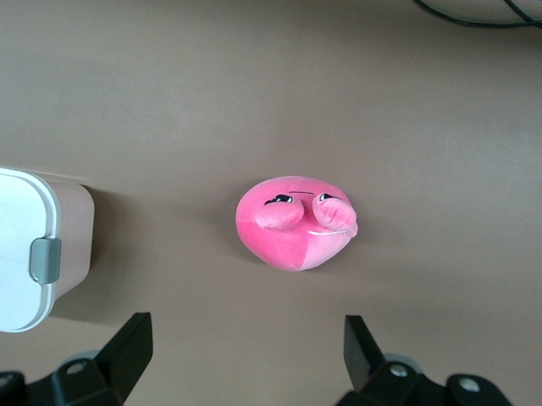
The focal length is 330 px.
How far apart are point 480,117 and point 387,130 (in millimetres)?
159

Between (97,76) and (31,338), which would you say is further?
(31,338)

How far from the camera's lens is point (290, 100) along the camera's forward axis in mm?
568

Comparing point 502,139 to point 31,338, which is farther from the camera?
point 31,338

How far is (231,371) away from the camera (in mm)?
624

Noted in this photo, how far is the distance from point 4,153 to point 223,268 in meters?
0.46

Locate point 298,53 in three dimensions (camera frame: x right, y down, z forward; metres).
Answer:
(0.043, -0.259, 0.559)

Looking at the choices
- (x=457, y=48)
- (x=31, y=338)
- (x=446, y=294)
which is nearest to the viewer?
(x=457, y=48)

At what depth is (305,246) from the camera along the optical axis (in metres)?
0.45

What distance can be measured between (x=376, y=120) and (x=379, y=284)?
29.2 cm

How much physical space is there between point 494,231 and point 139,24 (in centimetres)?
72.2

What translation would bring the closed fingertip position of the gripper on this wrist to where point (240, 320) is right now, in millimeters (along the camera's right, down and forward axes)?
(-51, 157, 449)

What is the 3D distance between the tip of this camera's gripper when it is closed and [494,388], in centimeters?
10.3

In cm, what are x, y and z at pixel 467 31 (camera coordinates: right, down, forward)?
(32.4, -28.9, 54.2)

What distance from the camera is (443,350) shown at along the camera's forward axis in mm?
598

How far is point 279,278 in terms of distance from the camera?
601 millimetres

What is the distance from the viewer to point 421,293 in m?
0.59

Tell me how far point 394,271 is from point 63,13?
2.446 ft

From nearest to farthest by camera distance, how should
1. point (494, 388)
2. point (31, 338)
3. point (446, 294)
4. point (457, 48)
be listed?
point (494, 388) → point (457, 48) → point (446, 294) → point (31, 338)

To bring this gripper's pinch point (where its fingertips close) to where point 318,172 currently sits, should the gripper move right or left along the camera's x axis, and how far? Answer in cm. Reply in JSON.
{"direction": "right", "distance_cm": 9.0}

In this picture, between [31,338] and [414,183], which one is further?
[31,338]

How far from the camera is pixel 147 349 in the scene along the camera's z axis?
15.1cm

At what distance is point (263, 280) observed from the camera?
1.976 feet

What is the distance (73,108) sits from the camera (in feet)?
1.93

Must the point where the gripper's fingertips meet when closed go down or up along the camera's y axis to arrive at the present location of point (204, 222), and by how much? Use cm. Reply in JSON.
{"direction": "up", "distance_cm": 2.8}

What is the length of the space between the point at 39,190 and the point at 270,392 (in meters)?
0.53

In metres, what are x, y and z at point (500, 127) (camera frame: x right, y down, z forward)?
(0.389, -0.132, 0.554)
